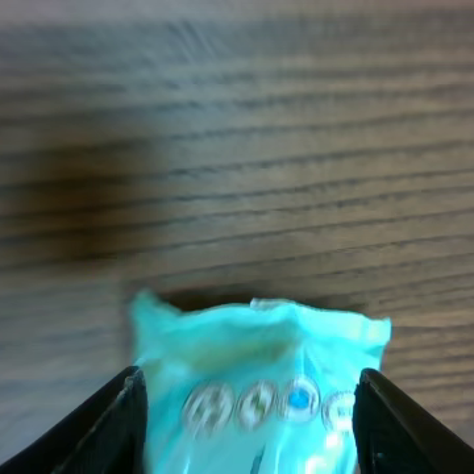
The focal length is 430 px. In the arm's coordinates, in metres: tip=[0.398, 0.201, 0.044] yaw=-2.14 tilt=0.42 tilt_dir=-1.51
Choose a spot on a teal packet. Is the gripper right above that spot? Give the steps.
Teal packet: at (250, 366)
Where the gripper would land: (213, 338)
Offset right in the picture ≈ 0.008 m
Offset up in the picture ≈ -0.005 m
Picture right, in the arm's axes = (cos(yaw), sin(yaw)) = (cos(-2.14), sin(-2.14)) = (-0.539, -0.842)
Picture up, in the arm's axes = (-sin(yaw), cos(yaw)) = (0.842, -0.539)
Move = offset right × picture right + offset up × picture up = 0.008 × (-0.539, -0.842) + (-0.005) × (0.842, -0.539) = (-0.009, -0.004) m
New position = tip + move = (0.398, 0.201) + (-0.009, -0.004) = (0.389, 0.197) m
Distance to move = √((-0.009)² + (-0.004)²) = 0.010 m
Lined up (within 0.02 m)? 0.010 < 0.02, so yes
